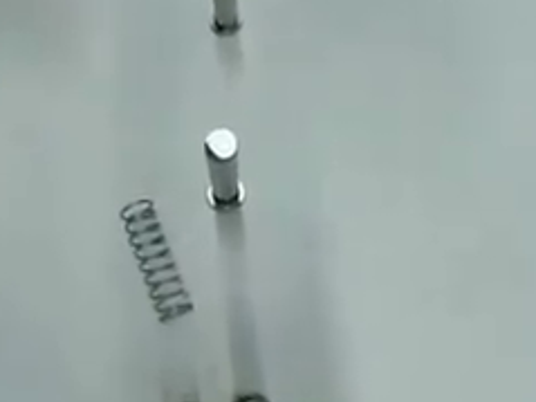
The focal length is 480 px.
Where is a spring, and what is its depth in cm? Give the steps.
Pixel: (160, 272)
Edges: (131, 202), (176, 317)
Span in the image = √((176 - 131)² + (317 - 202)²) = 123 px
Real span ≈ 5.7 cm
Distance from the camera = focal length × real span / span in the image = 480 × 5.7 / 123 = 22.2 cm
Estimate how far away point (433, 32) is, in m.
0.244
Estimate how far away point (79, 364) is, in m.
0.200
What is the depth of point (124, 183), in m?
0.221
